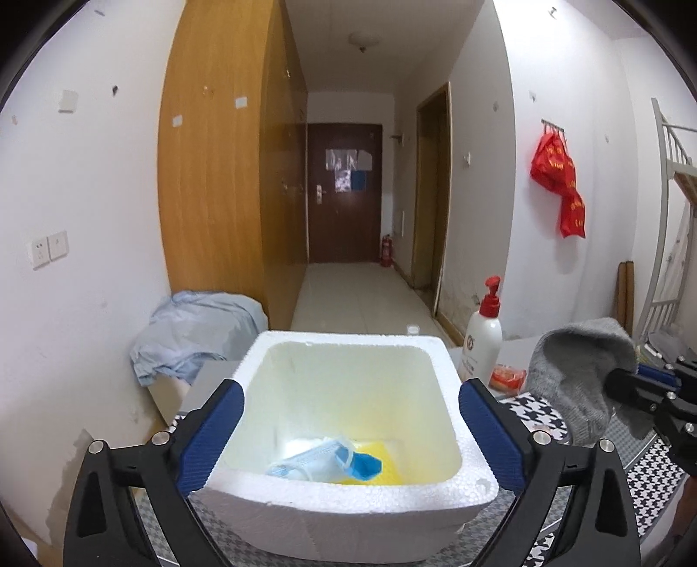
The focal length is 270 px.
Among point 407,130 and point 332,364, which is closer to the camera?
point 332,364

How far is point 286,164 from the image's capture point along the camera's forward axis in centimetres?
182.0

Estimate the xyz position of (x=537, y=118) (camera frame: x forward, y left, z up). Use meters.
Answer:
(0.924, -1.016, 1.003)

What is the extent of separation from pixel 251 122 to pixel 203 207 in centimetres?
47.8

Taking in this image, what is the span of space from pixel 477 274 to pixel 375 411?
5.093 feet

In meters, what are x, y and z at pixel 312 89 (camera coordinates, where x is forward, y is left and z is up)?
(2.799, 0.531, 2.929)

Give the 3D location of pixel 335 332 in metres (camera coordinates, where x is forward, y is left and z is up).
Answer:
(2.061, 0.120, -0.223)

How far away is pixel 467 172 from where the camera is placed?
5.082 ft

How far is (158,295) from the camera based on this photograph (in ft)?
3.764

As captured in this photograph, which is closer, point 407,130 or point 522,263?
point 522,263

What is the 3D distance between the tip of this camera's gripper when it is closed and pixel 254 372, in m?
0.107

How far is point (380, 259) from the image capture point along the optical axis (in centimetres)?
375.0

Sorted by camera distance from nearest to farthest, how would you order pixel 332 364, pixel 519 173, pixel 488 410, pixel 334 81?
pixel 488 410 → pixel 332 364 → pixel 519 173 → pixel 334 81

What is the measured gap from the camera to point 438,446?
0.167 m

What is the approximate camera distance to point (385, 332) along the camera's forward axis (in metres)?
2.070

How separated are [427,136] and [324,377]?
9.090ft

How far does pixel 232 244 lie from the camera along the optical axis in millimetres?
1215

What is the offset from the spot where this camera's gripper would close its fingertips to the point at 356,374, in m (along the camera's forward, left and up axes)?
(0.124, -0.006, -0.034)

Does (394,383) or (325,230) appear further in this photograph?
(325,230)

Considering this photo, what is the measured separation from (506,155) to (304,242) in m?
2.624

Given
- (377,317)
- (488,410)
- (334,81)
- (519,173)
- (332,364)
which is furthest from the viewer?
(334,81)

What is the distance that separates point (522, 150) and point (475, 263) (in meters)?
0.796

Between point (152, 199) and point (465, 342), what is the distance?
146.3 cm

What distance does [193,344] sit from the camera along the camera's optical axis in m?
0.935

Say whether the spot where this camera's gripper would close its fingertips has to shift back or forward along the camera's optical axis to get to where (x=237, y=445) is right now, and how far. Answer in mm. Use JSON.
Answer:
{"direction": "forward", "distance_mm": 25}

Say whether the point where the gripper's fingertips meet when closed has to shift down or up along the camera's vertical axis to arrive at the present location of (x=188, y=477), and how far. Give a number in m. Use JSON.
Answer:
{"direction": "down", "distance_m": 0.019}

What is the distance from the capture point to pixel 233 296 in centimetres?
126.5
